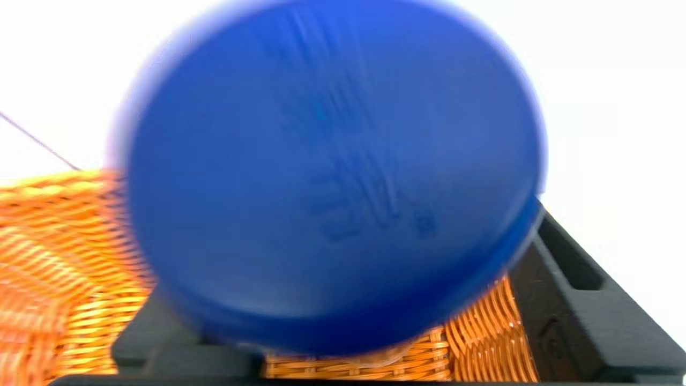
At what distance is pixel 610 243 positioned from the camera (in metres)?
0.23

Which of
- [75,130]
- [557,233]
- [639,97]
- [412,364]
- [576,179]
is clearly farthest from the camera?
[75,130]

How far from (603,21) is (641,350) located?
403 mm

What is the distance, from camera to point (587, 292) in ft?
0.26

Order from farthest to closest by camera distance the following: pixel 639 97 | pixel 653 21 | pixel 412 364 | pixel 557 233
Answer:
pixel 653 21 → pixel 639 97 → pixel 412 364 → pixel 557 233

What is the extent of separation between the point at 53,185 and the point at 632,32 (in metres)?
0.48

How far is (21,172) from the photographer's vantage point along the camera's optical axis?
29.6 centimetres

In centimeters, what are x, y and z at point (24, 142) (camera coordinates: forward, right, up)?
(31.1, -29.0, 4.7)

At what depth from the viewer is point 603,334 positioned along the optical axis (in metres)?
0.07

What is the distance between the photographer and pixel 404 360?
0.633ft

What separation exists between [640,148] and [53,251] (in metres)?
0.41

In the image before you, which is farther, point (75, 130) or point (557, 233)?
point (75, 130)

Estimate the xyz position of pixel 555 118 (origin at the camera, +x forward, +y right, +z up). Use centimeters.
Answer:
(28.8, 17.5, 6.4)

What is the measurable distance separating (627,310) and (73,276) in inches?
10.43

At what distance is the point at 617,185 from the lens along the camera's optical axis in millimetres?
253

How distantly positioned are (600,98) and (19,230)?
41.9 centimetres

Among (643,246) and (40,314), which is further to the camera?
(643,246)

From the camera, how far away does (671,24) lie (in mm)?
340

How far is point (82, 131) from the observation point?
317 millimetres

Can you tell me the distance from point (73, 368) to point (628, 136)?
41.5 centimetres

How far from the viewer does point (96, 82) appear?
1.111 ft

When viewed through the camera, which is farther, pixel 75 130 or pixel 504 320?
pixel 75 130

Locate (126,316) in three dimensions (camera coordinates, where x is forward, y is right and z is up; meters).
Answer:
(0.214, -0.136, -0.075)
